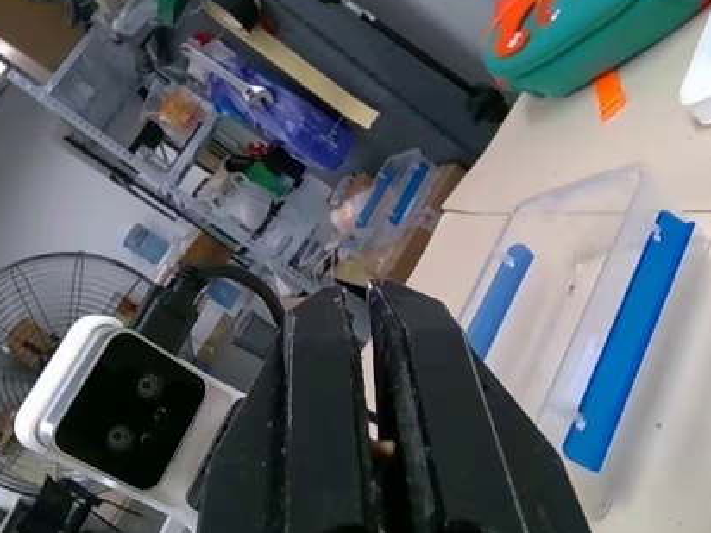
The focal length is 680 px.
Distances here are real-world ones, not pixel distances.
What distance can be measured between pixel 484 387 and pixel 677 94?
0.533 m

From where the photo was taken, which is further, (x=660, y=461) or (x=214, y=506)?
(x=660, y=461)

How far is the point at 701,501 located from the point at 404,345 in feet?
0.986

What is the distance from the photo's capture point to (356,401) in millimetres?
69

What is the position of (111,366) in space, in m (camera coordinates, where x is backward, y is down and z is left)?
(-0.215, 0.032, 0.079)

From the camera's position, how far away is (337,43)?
119.9 cm

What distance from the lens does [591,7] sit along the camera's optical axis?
585 mm

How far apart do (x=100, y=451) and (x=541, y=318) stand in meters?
0.373

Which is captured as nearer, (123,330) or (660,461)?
(123,330)

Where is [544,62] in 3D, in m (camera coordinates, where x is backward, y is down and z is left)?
(-0.650, -0.195, -0.180)

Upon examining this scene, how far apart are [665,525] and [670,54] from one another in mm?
405

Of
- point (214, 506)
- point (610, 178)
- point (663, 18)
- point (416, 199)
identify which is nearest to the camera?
point (214, 506)

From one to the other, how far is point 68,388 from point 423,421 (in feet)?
0.571

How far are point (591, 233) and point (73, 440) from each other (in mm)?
417

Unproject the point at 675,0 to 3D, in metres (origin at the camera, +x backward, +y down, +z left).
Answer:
(-0.555, -0.217, -0.261)

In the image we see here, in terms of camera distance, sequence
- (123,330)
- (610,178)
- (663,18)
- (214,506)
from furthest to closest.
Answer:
1. (663,18)
2. (610,178)
3. (123,330)
4. (214,506)

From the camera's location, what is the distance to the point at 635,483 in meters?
0.353

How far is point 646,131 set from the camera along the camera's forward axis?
537mm

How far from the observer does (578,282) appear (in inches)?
19.66

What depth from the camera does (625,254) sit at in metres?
0.374

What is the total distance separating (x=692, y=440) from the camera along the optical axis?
0.339 meters

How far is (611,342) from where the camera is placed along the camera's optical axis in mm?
357

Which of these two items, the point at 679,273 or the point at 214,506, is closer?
the point at 214,506
